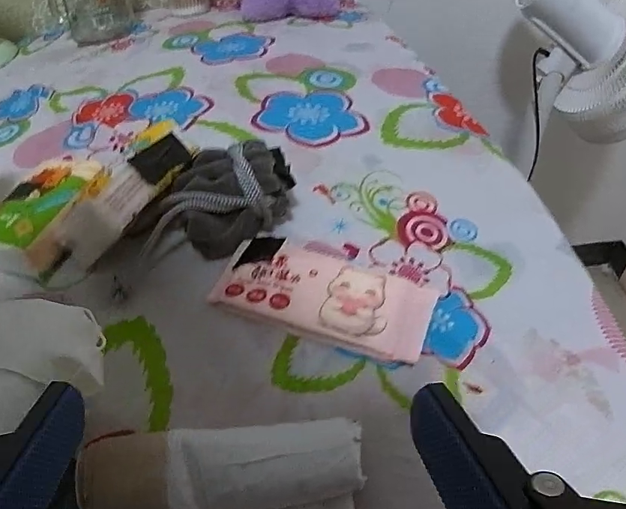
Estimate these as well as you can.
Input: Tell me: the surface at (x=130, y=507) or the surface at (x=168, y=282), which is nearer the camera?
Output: The surface at (x=130, y=507) is the nearer one.
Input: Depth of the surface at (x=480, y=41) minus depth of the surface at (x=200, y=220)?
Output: 49.7 cm behind.
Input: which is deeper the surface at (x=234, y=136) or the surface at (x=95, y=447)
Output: The farther one is the surface at (x=234, y=136).
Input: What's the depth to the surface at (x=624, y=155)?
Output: Estimated at 92.6 cm.
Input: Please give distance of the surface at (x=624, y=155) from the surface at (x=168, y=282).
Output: The distance is about 113.6 cm.
